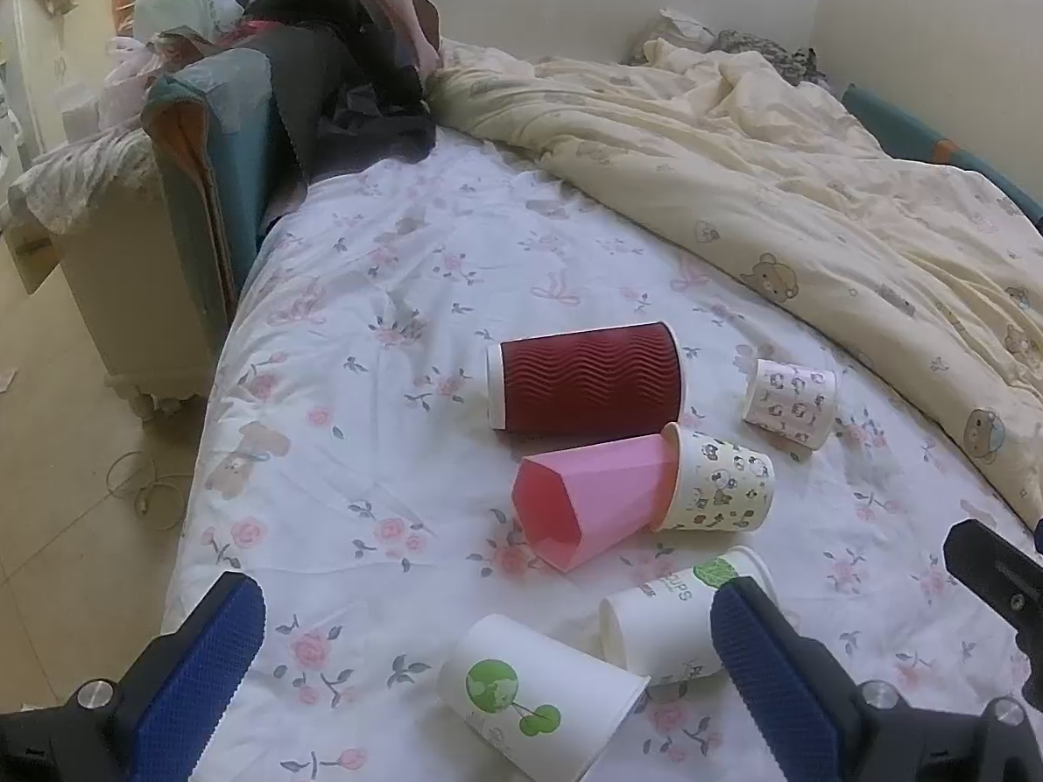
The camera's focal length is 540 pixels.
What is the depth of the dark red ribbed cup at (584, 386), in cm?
35.8
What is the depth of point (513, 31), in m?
1.196
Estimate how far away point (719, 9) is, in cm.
114.9
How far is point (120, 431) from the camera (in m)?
0.943
